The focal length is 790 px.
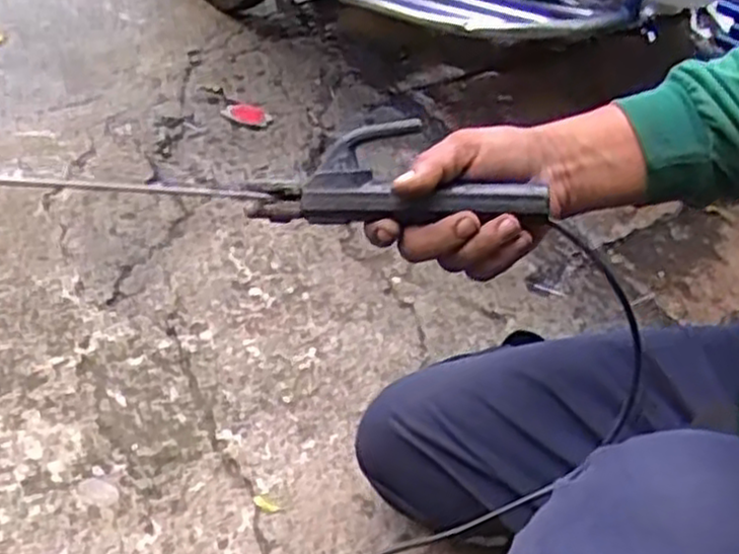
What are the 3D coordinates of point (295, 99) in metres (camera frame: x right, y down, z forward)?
(-0.134, -0.321, 1.439)

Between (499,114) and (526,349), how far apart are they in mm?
962

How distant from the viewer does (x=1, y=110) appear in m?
1.199

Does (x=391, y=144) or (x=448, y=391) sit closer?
(x=448, y=391)

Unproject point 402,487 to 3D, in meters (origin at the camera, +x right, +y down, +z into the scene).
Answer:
(0.027, 0.172, 0.647)

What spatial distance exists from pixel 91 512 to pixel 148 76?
89.5 cm

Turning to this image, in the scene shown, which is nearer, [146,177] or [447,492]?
[447,492]

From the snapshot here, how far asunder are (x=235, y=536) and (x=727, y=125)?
0.499 m

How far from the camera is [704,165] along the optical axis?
512 mm

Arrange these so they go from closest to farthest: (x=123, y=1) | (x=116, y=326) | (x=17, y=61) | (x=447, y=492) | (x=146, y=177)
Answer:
(x=447, y=492)
(x=116, y=326)
(x=146, y=177)
(x=17, y=61)
(x=123, y=1)

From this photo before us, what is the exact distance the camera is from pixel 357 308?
966 mm

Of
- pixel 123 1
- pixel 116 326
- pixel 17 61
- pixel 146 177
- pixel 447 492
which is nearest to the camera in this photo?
pixel 447 492

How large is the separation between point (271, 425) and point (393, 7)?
2.920 feet

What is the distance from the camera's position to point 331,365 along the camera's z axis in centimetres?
87.4

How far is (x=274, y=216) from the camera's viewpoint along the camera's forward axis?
51.4cm

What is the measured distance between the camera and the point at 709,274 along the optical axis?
1.245 meters

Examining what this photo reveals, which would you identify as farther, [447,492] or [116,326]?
[116,326]

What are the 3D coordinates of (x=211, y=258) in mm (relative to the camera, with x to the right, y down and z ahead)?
(-194, -22, 975)

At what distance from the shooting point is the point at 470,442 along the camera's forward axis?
597 mm

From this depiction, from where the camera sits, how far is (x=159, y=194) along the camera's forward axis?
1066mm

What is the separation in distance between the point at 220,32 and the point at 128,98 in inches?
14.94

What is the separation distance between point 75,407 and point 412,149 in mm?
776

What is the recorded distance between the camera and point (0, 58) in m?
1.318
